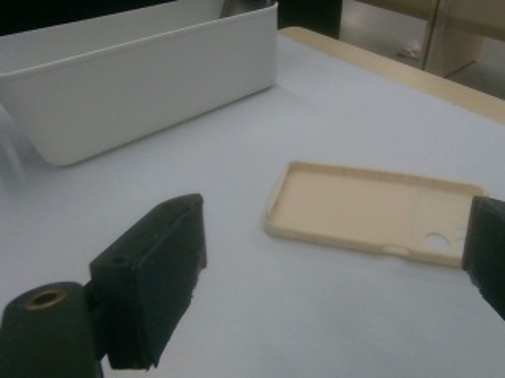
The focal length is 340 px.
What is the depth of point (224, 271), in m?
0.235
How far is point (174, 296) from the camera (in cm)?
7.8
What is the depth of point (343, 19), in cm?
259.3
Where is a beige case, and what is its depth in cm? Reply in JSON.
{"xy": [365, 208], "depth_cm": 27.5}
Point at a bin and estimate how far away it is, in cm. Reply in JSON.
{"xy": [127, 87], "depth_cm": 30.9}
